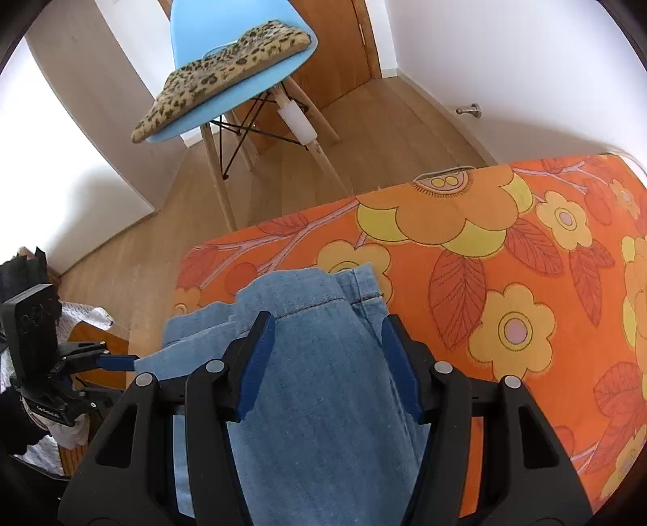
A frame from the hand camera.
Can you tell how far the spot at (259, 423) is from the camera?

~104 millimeters

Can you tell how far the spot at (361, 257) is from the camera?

~178 millimeters

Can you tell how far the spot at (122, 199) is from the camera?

~884 millimeters

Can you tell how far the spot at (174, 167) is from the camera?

~1168 millimeters

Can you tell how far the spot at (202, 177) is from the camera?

~1052 millimeters

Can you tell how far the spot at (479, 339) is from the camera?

~125 millimeters

